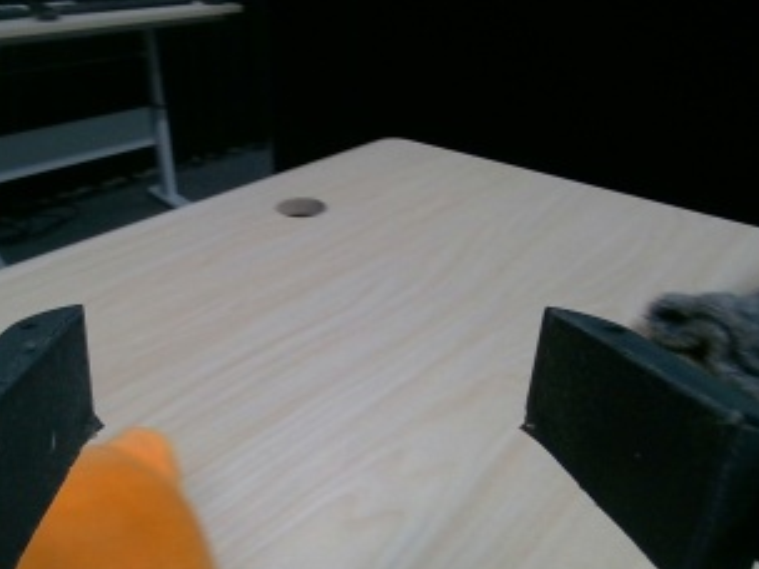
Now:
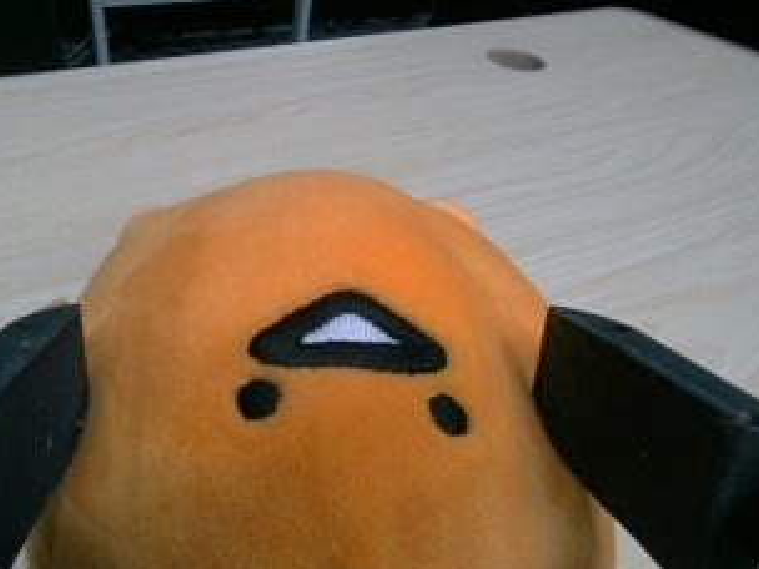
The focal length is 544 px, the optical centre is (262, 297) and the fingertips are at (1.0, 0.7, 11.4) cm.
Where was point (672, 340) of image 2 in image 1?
[413, 466]
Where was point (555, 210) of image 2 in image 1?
[324, 356]
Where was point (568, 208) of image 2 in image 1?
[335, 350]
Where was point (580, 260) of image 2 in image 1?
[343, 402]
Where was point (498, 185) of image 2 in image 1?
[277, 342]
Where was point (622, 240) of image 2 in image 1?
[380, 372]
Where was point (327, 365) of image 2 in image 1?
out of view
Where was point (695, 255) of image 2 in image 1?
[438, 371]
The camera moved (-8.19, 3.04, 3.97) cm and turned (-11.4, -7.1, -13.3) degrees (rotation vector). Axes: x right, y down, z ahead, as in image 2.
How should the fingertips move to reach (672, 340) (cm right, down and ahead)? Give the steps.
Same point in image 1: (413, 466)
Lens distortion: small
Corrected for the turn = (413, 466) rotated by (11.4, 7.1, 13.3) degrees = (448, 395)
Shift in x = 448 - 672 = -224 px
Pixels from centre = 448 - 262 = 186 px
Depth = (focal length * move right - pixels from centre * move ahead) / shift = (544 * (-8.19) - 186 * 3.97) / (-224) = (-4455.36 - 738.42) / (-224) = -5193.78 / (-224) = 23.2 cm
Right of the camera ~ 17.7 cm
Down from the camera ~ 1.9 cm
Offset = (right, down, depth) - fingertips = (17.7, 1.9, 23.2) - (1.0, 0.7, 11.4) = (16.7, 1.2, 11.8) cm
If I closed now, would that point be between the fingertips? no
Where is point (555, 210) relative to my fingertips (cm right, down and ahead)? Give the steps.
Same point in image 1: (324, 356)
Lens distortion: small
Corrected for the turn = (324, 356) rotated by (11.4, 7.1, 13.3) degrees = (390, 269)
Shift in x = 390 - 555 = -165 px
Pixels from centre = 390 - 262 = 128 px
Depth = (focal length * move right - pixels from centre * move ahead) / shift = (544 * (-8.19) - 128 * 3.97) / (-165) = (-4455.36 - 508.16) / (-165) = -4963.52 / (-165) = 30.1 cm
Right of the camera ~ 16.4 cm
Down from the camera ~ -4.8 cm
Offset = (right, down, depth) - fingertips = (16.4, -4.8, 30.1) - (1.0, 0.7, 11.4) = (15.4, -5.5, 18.7) cm
If I closed now, would that point be between the fingertips? no
